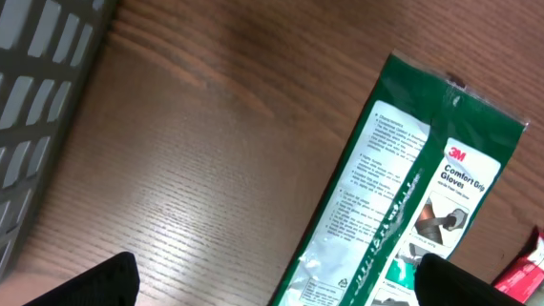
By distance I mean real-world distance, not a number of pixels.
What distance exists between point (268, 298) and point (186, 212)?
105mm

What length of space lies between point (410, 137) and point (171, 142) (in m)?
0.192

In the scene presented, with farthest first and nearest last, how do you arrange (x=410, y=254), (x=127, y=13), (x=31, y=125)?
(x=410, y=254) → (x=127, y=13) → (x=31, y=125)

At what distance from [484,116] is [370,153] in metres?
0.106

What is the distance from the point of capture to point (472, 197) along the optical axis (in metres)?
0.263

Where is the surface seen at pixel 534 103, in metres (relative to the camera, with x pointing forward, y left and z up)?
(0.274, -0.236, 0.044)

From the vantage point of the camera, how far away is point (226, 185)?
0.252 m

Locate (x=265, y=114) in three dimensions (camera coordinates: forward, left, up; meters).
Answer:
(0.249, 0.005, 0.030)

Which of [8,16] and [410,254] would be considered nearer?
[8,16]

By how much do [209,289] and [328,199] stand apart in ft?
0.416

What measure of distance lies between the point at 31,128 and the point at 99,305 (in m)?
0.133

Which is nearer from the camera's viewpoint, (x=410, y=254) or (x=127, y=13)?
(x=127, y=13)

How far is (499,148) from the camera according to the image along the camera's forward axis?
26.4cm

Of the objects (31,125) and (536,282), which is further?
(536,282)

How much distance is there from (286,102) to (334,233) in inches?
4.50

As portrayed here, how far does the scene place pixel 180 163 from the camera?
0.247 meters

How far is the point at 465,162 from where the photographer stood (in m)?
0.257

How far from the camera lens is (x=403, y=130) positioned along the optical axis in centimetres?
25.0

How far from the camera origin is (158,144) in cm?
24.3

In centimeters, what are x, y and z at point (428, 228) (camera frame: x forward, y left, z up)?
(25.7, -13.1, -6.4)

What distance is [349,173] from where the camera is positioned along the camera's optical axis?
25.2cm

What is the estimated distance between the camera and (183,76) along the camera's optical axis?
0.787 ft

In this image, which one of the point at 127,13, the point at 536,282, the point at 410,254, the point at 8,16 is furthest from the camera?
the point at 536,282
